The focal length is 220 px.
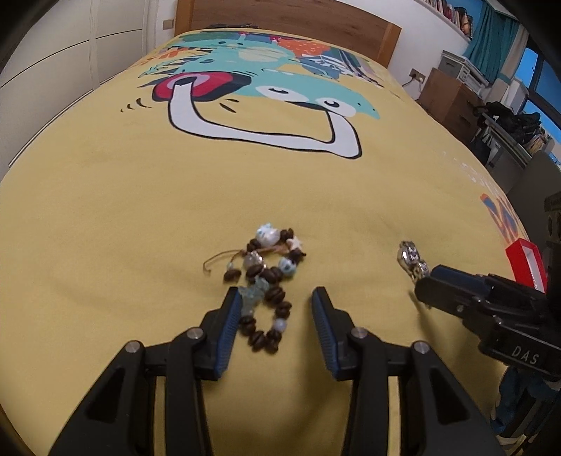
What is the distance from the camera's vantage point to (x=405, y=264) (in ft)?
0.484

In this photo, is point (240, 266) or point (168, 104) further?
point (168, 104)

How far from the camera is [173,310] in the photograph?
4.12 inches

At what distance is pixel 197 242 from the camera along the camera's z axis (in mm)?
130

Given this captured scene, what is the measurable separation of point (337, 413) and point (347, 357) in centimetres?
5.6

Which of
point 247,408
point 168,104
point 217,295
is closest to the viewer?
point 247,408

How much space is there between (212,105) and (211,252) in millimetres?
223

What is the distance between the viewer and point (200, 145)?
18.6 centimetres

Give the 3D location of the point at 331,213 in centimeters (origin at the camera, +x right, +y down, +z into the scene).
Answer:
(4.2, -1.8, 16.2)

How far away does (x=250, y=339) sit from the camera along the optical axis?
0.103m

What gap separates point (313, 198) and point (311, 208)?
1.2 cm

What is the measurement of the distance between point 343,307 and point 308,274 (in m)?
0.030

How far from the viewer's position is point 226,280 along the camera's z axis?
0.119 meters

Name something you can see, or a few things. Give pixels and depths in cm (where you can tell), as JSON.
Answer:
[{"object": "dresser", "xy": [452, 102]}, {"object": "yellow bedspread", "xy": [140, 210], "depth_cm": 13.6}, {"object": "wooden headboard", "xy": [280, 17]}, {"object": "red jewelry box", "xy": [526, 263]}]

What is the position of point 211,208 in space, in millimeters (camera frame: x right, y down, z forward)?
(-46, -20, 146)

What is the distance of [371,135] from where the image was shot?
0.260 metres

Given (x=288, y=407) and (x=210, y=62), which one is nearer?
(x=288, y=407)

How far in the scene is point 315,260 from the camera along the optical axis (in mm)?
137
